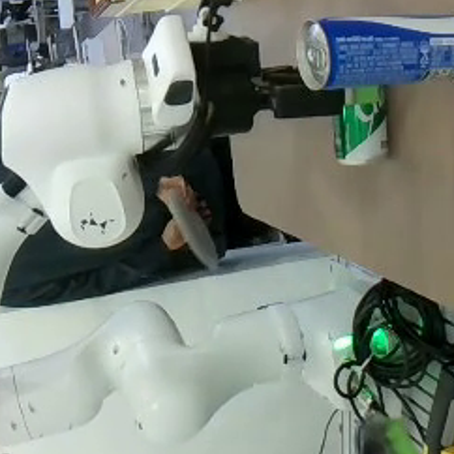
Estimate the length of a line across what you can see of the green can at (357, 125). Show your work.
Physical size ≈ 5.1 cm
Endpoints: (334, 125), (387, 125)
Size in pixels = 387 - 334 = 53 px
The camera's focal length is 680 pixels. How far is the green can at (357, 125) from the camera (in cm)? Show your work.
Distance from the camera = focal length × physical size / size in pixels = 680 × 5.1 / 53 = 65.4 cm
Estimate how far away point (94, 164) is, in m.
0.587
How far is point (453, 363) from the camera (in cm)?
78.1
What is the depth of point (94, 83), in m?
0.575
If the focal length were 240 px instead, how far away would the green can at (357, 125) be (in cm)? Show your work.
Distance from the camera = focal length × physical size / size in pixels = 240 × 5.1 / 53 = 23.1 cm
